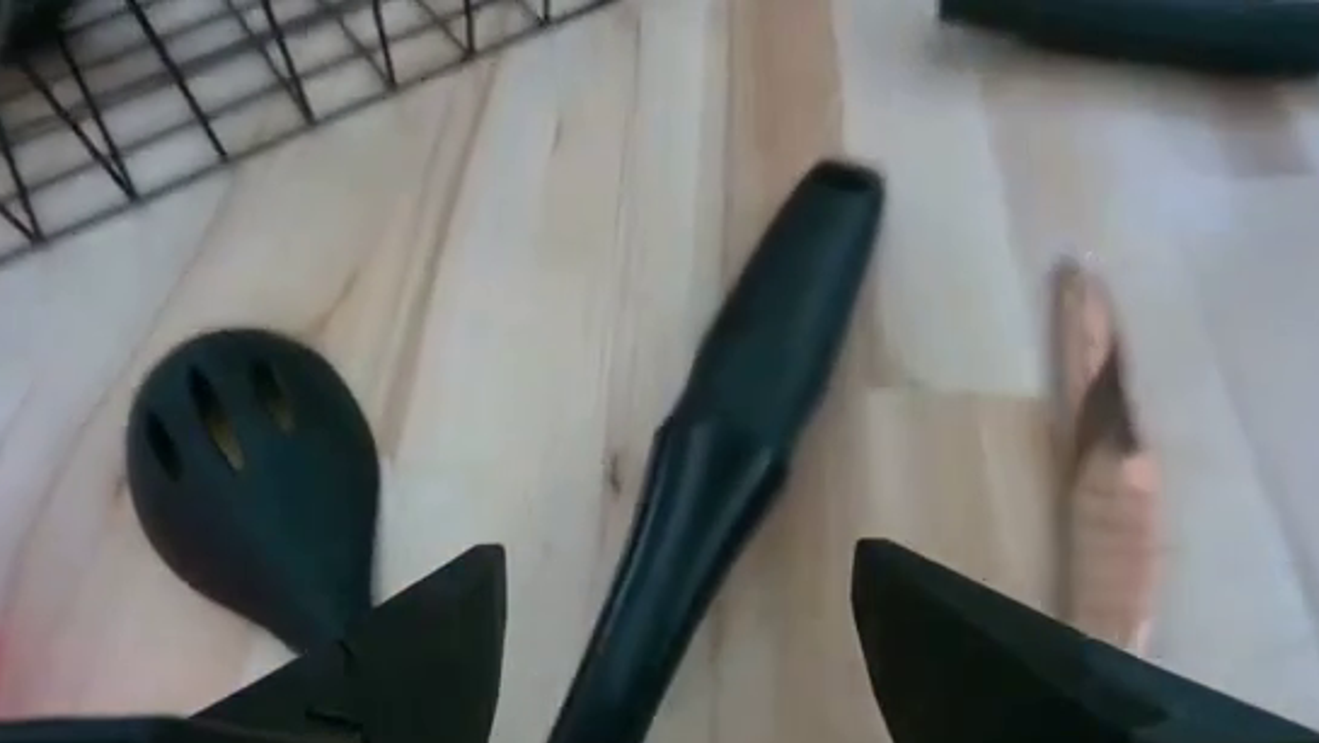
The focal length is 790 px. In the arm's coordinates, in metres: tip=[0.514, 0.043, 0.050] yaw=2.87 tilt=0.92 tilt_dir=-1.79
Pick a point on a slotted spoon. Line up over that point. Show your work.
Slotted spoon: at (257, 480)
Spot straight below the gripper: (688, 693)
Gap right in the image ≈ -0.092 m
Gap up in the image ≈ 0.042 m
Image right, in the arm's axes = (cos(yaw), sin(yaw)) = (cos(2.87), sin(2.87)) = (-0.963, 0.268)
Image up, in the arm's axes = (-sin(yaw), cos(yaw)) = (-0.268, -0.963)
Move = gap right * image right + gap up * image up = -0.092 * (-0.963, 0.268) + 0.042 * (-0.268, -0.963) = (0.077, -0.065) m
Goal = tip + move = (0.514, 0.043) + (0.077, -0.065) = (0.591, -0.022) m
Length of the move = sqrt(0.077^2 + (-0.065)^2) = 0.101 m
Lined up to begin with (within 0.02 m)? 0.101 >= 0.02, so no
